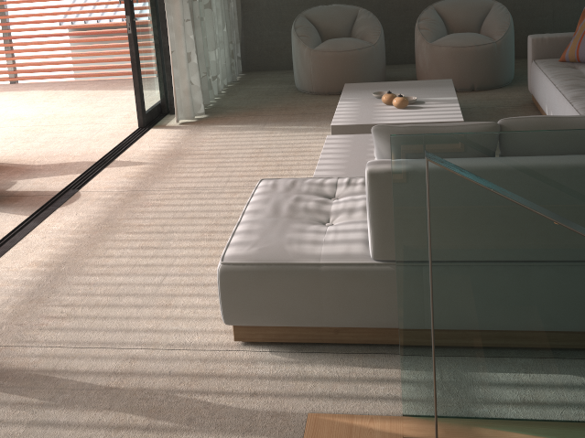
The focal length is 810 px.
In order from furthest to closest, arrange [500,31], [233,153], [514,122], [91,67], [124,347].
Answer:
[91,67] → [500,31] → [233,153] → [124,347] → [514,122]

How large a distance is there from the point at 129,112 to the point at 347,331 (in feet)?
16.4

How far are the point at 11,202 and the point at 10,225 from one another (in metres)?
0.46

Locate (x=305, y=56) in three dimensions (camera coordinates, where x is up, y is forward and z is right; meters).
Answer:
(1.56, 7.67, 0.13)

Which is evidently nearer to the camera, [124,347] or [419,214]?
[419,214]

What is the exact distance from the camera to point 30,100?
864 cm

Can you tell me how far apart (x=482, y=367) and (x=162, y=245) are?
2.15 meters

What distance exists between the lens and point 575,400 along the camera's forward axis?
2.75 m

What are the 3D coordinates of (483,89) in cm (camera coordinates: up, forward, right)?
(119, 743, 176)

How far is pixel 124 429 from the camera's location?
2878 mm

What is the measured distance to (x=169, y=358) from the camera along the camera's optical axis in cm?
330

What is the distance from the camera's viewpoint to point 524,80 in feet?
25.4

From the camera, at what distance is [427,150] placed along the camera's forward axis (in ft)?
8.25

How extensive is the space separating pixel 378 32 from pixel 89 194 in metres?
3.69

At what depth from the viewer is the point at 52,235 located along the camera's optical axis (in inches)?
184

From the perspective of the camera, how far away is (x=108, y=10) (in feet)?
30.2

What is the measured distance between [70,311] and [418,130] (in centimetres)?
181

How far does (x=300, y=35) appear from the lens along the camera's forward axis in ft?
25.5

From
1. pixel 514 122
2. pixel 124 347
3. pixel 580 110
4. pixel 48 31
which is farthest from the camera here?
pixel 48 31

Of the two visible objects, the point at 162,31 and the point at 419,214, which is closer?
the point at 419,214

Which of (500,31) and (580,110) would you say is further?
(500,31)

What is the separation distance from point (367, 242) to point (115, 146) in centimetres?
366

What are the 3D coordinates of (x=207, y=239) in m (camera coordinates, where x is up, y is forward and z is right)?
(-0.11, 4.46, -0.47)
